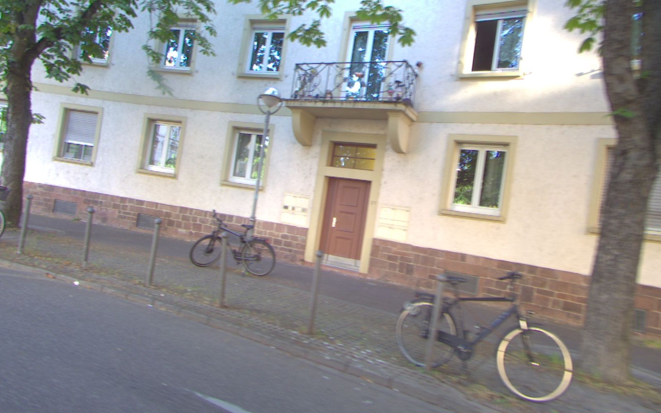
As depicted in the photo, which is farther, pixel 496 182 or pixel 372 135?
pixel 372 135

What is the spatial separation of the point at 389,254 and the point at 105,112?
1001 centimetres

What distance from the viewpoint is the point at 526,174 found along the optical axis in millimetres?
8738

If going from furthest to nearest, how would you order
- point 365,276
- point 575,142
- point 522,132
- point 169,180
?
point 169,180 → point 365,276 → point 522,132 → point 575,142

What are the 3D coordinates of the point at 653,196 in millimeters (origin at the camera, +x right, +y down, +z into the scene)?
(3706, -113, 4734)

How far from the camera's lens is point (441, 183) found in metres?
9.73

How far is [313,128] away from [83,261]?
6006 mm

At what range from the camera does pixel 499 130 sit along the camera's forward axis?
9.11 metres

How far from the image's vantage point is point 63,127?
14204 millimetres

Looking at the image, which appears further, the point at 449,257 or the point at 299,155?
the point at 299,155

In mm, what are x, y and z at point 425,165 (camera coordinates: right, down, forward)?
(2219, -931, 9961)

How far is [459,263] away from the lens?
925cm

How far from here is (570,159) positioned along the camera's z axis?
27.3ft

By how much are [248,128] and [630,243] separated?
385 inches

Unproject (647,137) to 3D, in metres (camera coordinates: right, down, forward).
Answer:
(3.52, -0.73, 4.60)

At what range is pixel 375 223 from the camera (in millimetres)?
10450

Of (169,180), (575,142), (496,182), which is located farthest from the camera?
(169,180)

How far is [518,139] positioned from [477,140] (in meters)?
0.86

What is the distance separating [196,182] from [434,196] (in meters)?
7.01

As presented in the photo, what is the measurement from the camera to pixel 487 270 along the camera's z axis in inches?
351

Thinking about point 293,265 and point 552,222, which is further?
point 293,265

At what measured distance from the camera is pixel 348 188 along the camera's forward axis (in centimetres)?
1115

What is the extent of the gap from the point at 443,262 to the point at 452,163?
85.0 inches
